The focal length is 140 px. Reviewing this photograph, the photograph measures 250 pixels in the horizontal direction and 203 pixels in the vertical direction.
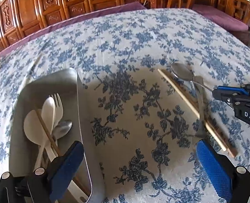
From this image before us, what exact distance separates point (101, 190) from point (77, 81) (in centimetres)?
14.8

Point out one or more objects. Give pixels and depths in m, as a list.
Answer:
- metal tray [79,106]: 0.170 m

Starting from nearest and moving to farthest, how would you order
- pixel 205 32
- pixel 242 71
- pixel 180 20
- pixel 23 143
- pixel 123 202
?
pixel 123 202 < pixel 23 143 < pixel 242 71 < pixel 205 32 < pixel 180 20

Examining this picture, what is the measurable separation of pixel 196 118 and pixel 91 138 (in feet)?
0.52

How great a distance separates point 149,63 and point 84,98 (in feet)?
0.50

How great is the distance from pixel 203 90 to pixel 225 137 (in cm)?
9.8

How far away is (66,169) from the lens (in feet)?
0.26

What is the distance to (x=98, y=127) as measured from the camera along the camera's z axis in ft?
0.68

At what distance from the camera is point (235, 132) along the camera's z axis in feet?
0.55

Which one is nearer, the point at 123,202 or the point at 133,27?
the point at 123,202

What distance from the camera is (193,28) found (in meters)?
0.39

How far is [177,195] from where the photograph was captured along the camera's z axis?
134 millimetres

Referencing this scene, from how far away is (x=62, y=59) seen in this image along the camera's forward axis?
1.122ft

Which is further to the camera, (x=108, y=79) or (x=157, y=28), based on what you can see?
(x=157, y=28)

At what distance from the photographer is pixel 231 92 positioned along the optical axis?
158mm

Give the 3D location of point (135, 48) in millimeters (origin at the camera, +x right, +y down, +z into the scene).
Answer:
(23, -129, 327)

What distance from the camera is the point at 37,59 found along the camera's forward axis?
0.37m

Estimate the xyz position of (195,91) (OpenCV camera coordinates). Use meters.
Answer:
(0.125, -0.018, 0.228)
